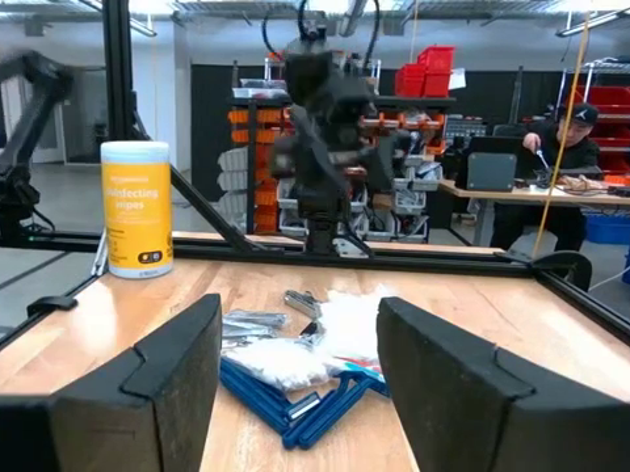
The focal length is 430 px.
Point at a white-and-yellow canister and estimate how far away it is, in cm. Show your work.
Pixel: (135, 159)
Edges: (134, 142), (140, 278)
Size in pixels = sqrt((140 - 134)^2 + (278 - 142)^2) = 136 px
Real size ≈ 21.6 cm
Depth = focal length * real size / size in pixels = 430 * 21.6 / 136 = 68.3 cm
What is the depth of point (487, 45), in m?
4.759
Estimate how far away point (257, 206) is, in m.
2.893
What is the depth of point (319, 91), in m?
0.524
